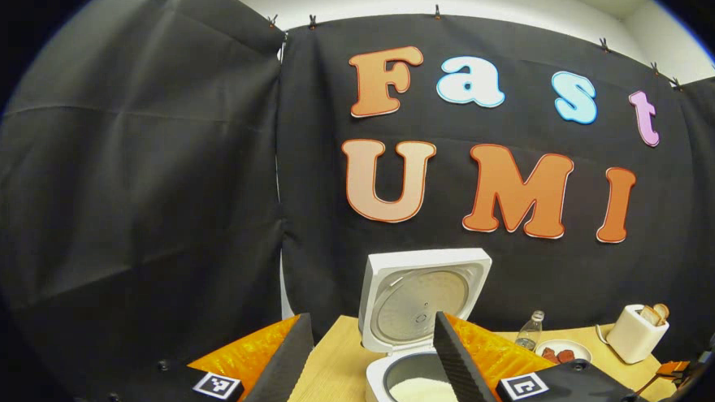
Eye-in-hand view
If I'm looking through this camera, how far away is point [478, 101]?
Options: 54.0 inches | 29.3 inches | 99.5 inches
29.3 inches

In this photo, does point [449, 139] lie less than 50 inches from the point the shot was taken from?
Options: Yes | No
Yes

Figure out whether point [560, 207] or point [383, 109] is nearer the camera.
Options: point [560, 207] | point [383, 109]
point [560, 207]

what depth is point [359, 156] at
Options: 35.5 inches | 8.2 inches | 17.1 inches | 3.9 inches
35.5 inches

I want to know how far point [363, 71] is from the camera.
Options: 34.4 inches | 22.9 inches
34.4 inches

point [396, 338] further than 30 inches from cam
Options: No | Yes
No

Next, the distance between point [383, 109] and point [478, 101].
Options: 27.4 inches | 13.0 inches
13.0 inches

